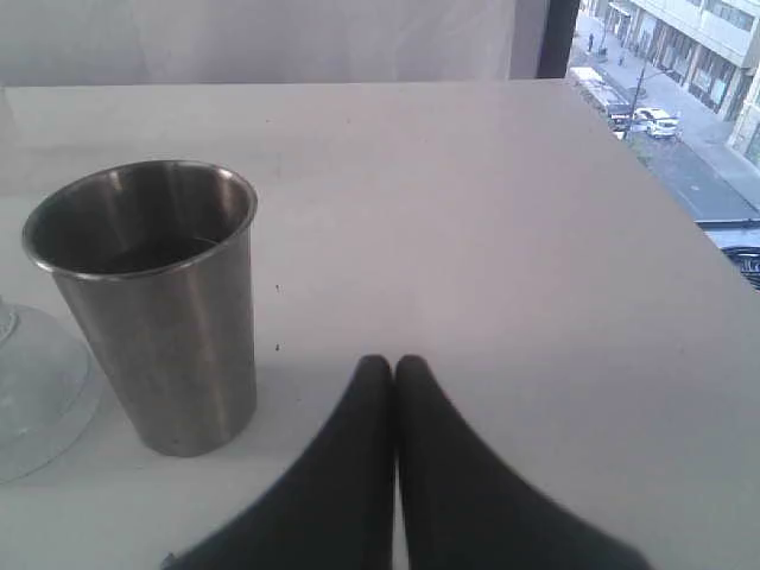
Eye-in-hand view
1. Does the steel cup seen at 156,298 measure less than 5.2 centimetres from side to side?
no
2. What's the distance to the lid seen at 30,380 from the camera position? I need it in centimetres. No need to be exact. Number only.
29
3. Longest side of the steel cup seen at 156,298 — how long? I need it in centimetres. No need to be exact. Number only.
14
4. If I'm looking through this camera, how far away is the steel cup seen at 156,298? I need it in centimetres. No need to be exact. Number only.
22
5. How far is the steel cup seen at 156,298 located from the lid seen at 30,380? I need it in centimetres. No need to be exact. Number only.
12
